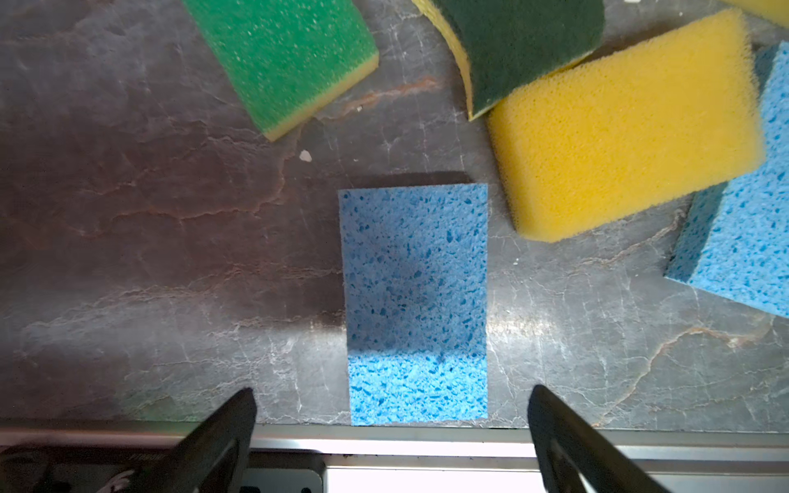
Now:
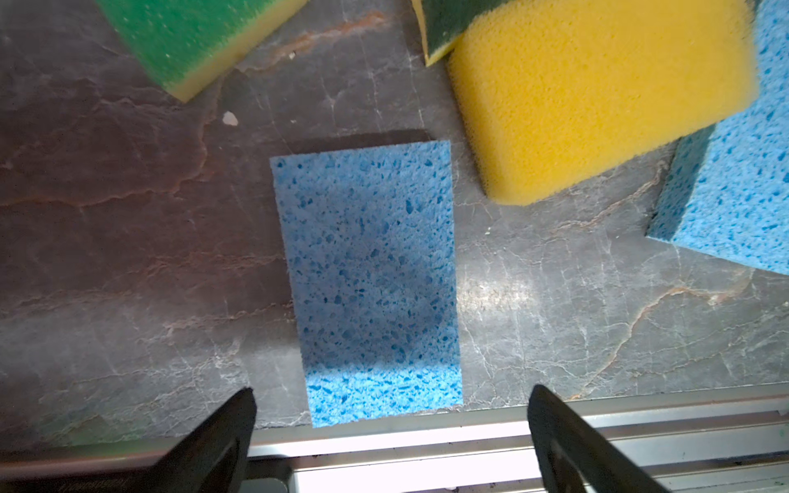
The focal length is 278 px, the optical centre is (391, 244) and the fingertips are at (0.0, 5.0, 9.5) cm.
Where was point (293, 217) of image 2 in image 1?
[352, 239]
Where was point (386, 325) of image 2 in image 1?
[423, 338]
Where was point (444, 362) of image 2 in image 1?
[472, 376]
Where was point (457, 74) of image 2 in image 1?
[495, 129]
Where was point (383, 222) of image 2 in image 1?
[426, 248]
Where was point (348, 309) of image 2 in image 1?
[391, 321]
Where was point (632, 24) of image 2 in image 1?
[648, 97]
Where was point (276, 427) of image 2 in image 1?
[315, 424]
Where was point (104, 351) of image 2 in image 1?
[181, 340]
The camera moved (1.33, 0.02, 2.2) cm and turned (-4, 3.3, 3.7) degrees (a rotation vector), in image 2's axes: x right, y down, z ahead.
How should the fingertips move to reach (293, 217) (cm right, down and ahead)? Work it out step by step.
Match in image 1: (352, 239)
Lens distortion: small
Corrected for the turn = (352, 239) rotated by (4, -3.3, -3.7) degrees = (334, 222)
Shift in x = 334 − 293 = 41 px
Pixels from centre = 334 − 391 = -57 px
Depth = (focal length × move right − pixels from centre × move ahead) ÷ shift = (278 × 1.33 − (-57) × 2.2) ÷ 41 = (369.74 − (-125.4)) ÷ 41 = 495.14 ÷ 41 = 12.1 cm
Right of the camera = (x − centre x) × depth ÷ focal length = (293 − 391) × 12.1 ÷ 278 = -4.3 cm
Down from the camera = (y − centre y) × depth ÷ focal length = (217 − 244) × 12.1 ÷ 278 = -1.2 cm
Offset = (right, down, depth) − fingertips = (-4.3, -1.2, 12.1) − (0.0, 5.0, 9.5) = (-4.3, -6.2, 2.6) cm
Would the fingertips close on that exact spot? no
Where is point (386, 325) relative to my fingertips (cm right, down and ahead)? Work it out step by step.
Match in image 1: (423, 338)
Lens distortion: small
Corrected for the turn = (423, 338) rotated by (4, -3.3, -3.7) degrees = (412, 315)
Shift in x = 412 − 386 = 26 px
Pixels from centre = 412 − 391 = 21 px
Depth = (focal length × move right − pixels from centre × move ahead) ÷ shift = (278 × 1.33 − 21 × 2.2) ÷ 26 = (369.74 − 46.2) ÷ 26 = 323.54 ÷ 26 = 12.4 cm
Right of the camera ≈ -0.2 cm
Down from the camera ≈ 3.4 cm
Offset = (right, down, depth) − fingertips = (-0.2, 3.4, 12.4) − (0.0, 5.0, 9.5) = (-0.2, -1.6, 2.9) cm
Would the fingertips close on that exact spot? no
